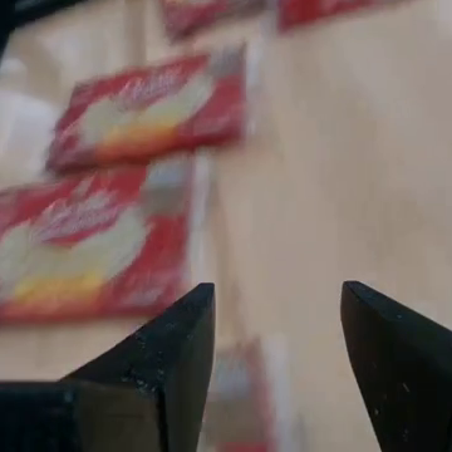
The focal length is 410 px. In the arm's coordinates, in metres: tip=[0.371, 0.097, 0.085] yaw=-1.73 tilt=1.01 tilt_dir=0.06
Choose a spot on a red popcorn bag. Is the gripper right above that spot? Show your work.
Red popcorn bag: pixel (148, 112)
Where the gripper would land: (329, 380)
Error right in the image ≈ -0.107 m
Error up in the image ≈ 0.201 m
Image right, in the arm's axes = (cos(yaw), sin(yaw)) = (cos(-1.73), sin(-1.73)) = (-0.159, -0.987)
Image up, in the arm's axes = (-sin(yaw), cos(yaw)) = (0.987, -0.159)
Move = error right × image right + error up × image up = -0.107 × (-0.159, -0.987) + 0.201 × (0.987, -0.159) = (0.215, 0.074) m
New position = tip + move = (0.371, 0.097) + (0.215, 0.074) = (0.586, 0.171) m
Distance to move = √(0.215² + 0.074²) = 0.227 m
Lined up (within 0.02 m)? 0.227 ≥ 0.02, so no
